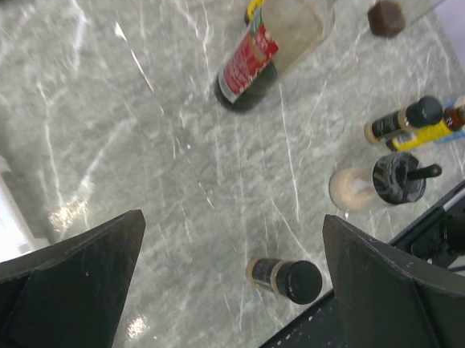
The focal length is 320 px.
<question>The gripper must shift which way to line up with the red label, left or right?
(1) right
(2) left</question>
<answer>1</answer>
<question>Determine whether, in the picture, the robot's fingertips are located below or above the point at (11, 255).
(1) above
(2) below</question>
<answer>1</answer>
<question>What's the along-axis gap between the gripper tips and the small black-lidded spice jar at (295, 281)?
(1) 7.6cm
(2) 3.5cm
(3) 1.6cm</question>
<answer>2</answer>
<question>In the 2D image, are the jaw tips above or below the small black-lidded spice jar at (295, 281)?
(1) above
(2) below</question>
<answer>1</answer>
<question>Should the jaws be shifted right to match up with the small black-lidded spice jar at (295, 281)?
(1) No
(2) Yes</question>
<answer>2</answer>
